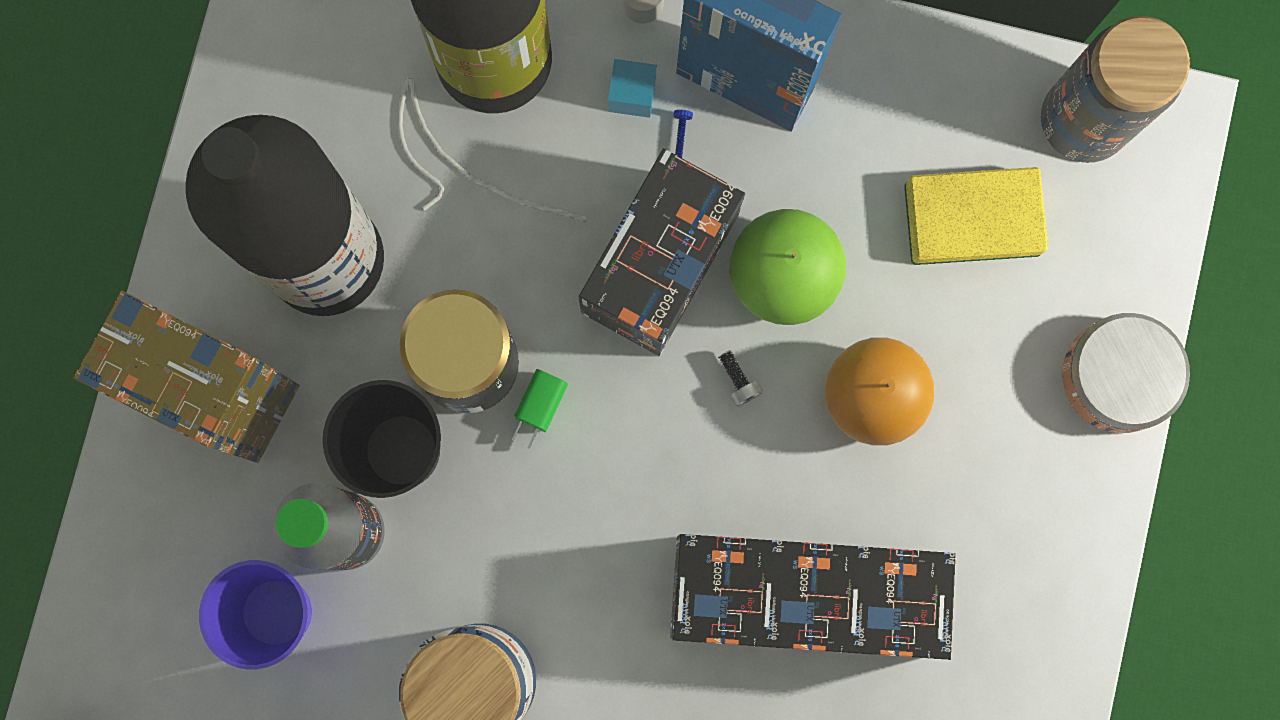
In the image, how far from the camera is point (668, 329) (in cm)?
118.7

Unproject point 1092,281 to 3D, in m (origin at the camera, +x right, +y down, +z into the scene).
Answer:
(0.335, -0.058, 1.271)

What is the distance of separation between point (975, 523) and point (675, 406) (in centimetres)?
23.4

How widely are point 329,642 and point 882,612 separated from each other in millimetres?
395

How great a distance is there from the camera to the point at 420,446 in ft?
4.090

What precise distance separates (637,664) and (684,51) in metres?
0.441

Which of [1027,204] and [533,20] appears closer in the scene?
[533,20]

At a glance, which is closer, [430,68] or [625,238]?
[625,238]

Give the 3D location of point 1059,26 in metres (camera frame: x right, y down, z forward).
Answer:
(0.479, -0.381, 1.958)

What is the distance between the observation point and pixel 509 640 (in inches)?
45.47

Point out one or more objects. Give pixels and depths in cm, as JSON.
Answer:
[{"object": "box", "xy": [661, 252], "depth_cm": 119.3}]

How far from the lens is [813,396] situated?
1.258 metres

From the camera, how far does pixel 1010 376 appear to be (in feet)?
4.138

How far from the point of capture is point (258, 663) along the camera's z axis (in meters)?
1.158

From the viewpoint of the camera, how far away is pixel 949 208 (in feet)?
4.107

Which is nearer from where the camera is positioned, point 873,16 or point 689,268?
point 689,268

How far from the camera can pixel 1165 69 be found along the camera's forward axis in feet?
3.739

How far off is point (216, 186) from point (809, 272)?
0.418 metres
